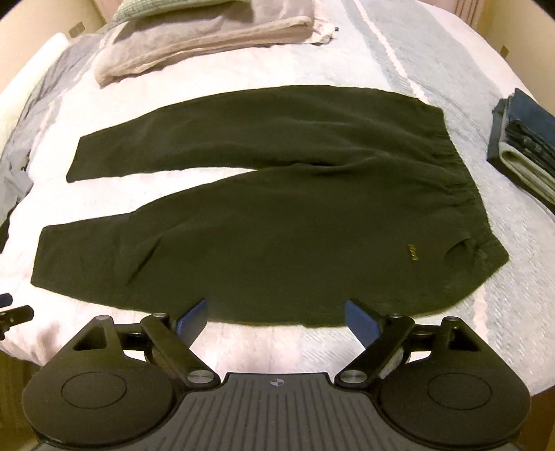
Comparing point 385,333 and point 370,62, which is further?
point 370,62

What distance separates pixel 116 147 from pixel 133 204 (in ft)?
0.568

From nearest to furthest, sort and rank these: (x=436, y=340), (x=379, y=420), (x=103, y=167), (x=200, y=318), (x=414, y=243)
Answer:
(x=379, y=420) < (x=436, y=340) < (x=200, y=318) < (x=414, y=243) < (x=103, y=167)

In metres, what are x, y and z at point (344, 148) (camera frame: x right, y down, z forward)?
(0.107, -0.143, 0.359)

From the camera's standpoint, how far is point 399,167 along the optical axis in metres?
0.337

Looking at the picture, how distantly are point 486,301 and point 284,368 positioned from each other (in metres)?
0.283

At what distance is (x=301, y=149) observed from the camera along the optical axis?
0.368 m

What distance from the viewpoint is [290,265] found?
310mm

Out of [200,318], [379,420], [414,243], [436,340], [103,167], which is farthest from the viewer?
[103,167]

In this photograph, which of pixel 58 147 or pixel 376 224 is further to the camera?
pixel 58 147

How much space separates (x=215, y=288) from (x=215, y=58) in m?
0.574

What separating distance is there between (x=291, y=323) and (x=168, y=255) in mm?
183

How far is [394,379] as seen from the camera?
0.181 ft

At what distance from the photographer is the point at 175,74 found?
0.525 metres

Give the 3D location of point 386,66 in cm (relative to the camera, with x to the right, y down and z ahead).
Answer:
(26.1, -40.6, 44.9)

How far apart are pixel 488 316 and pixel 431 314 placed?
10.0 cm

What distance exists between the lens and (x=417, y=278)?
0.935 feet

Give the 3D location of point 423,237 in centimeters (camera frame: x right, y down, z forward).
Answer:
(19.8, -0.9, 30.1)

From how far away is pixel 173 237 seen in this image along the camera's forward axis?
337mm

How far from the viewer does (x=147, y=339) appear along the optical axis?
79 millimetres

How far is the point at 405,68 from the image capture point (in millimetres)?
440

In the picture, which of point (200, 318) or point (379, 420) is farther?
point (200, 318)

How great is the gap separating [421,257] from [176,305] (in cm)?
31.6
